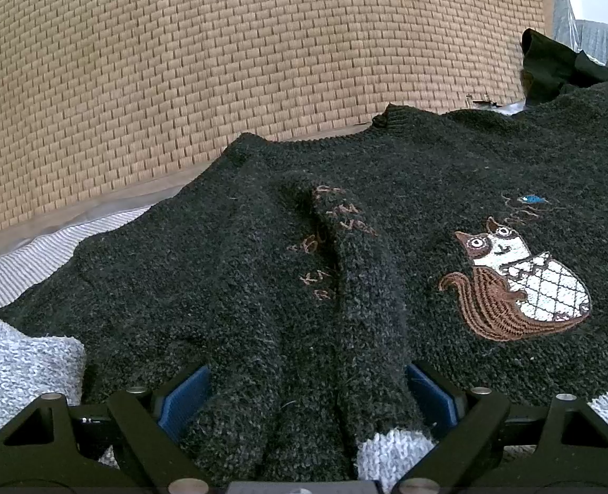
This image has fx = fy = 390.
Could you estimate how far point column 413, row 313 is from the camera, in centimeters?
17.8 cm.
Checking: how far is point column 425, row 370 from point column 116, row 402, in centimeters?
9.8 cm.
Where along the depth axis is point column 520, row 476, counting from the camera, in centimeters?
5.7 cm.
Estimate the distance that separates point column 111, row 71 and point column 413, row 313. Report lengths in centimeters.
44.6 cm.
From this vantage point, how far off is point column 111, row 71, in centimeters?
40.8 cm.
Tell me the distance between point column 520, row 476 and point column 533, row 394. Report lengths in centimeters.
8.7 cm.
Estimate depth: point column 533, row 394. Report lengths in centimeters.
12.7 cm.
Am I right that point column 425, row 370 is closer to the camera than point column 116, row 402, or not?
No.
